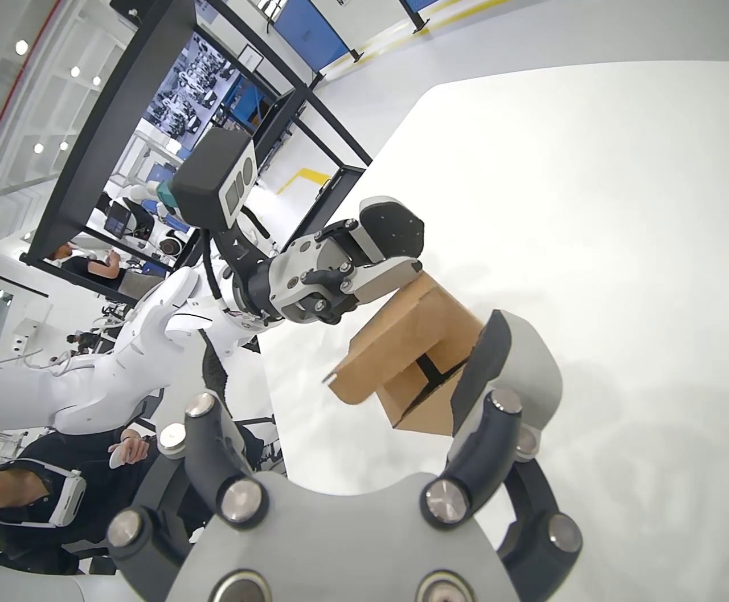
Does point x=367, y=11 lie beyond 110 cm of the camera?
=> yes
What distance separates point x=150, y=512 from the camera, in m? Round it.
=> 0.06
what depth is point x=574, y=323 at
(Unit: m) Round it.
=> 0.20
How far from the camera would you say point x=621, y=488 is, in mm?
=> 144
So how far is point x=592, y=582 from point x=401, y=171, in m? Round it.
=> 0.49
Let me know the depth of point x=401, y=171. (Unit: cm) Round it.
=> 45
